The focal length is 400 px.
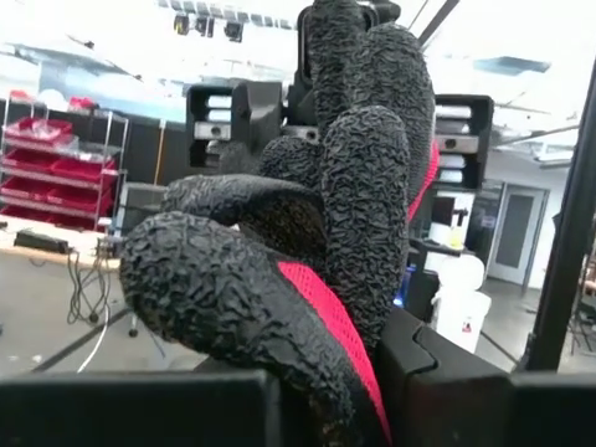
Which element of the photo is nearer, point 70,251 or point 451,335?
point 70,251

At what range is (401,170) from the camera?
82 millimetres

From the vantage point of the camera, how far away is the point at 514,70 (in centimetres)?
390.1

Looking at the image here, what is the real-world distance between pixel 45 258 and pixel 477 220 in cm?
502.0

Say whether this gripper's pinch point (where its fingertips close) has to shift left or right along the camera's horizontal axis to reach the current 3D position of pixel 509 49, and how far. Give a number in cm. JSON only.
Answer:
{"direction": "right", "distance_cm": 192.0}

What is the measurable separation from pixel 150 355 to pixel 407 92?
3.01 m

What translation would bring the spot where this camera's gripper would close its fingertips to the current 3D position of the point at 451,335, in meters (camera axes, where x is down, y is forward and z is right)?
(1.028, 3.655, 1.418)

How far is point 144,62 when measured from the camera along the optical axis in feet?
16.84

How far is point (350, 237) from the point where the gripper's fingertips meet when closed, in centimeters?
3.2

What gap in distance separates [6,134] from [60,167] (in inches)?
27.69

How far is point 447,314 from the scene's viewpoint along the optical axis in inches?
147.80

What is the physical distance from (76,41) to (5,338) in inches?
144.22

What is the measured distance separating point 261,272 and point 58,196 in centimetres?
553.2

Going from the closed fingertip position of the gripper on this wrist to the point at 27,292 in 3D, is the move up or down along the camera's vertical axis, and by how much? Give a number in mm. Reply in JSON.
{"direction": "down", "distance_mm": 592}

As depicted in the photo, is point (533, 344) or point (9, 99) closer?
point (533, 344)

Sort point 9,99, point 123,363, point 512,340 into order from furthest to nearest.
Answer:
point 9,99 → point 512,340 → point 123,363

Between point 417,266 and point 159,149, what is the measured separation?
11.340 feet

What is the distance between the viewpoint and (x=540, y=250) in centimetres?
540.5

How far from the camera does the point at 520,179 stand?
17.810 ft

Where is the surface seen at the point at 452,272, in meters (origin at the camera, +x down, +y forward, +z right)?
(0.479, 3.950, 1.503)

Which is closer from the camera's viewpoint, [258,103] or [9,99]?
[258,103]

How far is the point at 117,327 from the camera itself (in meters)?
3.11

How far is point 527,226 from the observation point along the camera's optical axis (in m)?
5.48

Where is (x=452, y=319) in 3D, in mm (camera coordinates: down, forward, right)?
(895, 3757, 1432)

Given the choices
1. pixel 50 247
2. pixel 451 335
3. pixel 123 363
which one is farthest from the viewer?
pixel 451 335

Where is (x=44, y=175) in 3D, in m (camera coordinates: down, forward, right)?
(-0.571, 4.690, -3.038)

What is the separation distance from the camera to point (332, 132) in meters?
0.09
